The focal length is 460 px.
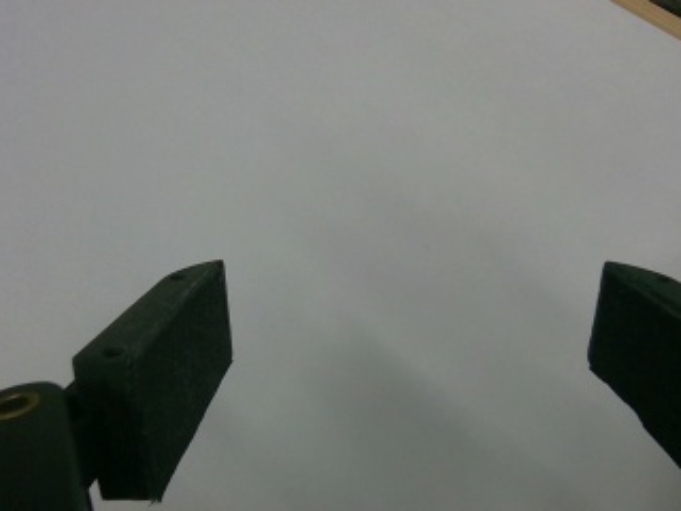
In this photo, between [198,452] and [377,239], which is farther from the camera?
[377,239]

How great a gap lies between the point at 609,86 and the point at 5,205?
0.281 meters

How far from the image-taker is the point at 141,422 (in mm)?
67

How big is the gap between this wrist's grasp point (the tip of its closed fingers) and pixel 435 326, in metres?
0.047

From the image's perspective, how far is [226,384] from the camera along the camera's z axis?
0.133 metres

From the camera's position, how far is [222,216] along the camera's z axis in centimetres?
16.3

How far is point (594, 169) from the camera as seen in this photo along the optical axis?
0.677 feet

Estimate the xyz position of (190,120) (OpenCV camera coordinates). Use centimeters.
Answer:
(-5.8, -5.3, 18.5)

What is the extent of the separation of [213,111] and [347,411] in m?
0.128

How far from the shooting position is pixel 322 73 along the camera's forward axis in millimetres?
212

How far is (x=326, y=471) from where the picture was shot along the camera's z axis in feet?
0.408

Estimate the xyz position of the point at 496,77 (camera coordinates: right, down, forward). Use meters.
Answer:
(0.080, -0.091, 0.231)

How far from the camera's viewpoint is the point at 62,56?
0.193 m

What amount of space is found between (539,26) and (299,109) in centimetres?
16.9

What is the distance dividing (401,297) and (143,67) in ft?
0.471

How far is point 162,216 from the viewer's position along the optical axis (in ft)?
0.524

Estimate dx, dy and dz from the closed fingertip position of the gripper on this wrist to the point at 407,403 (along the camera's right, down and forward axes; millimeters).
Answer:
(4, 38, 26)

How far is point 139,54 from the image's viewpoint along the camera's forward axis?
0.200 meters

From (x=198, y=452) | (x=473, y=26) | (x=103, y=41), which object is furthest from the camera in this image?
(x=473, y=26)

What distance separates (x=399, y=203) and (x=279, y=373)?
0.080m

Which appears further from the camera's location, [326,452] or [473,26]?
[473,26]

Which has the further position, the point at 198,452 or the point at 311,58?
the point at 311,58

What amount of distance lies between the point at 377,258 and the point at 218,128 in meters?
0.082

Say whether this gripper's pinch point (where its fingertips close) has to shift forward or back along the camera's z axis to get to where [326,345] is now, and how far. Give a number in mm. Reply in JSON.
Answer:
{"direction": "forward", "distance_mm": 32}

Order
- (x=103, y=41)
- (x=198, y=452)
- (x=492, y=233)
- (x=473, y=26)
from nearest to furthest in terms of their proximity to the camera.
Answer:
(x=198, y=452) → (x=492, y=233) → (x=103, y=41) → (x=473, y=26)

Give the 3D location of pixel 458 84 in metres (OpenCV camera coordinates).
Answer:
(0.058, -0.084, 0.224)

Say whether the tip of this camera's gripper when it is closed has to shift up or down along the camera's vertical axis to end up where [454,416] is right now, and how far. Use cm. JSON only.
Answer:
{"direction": "down", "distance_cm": 4.2}
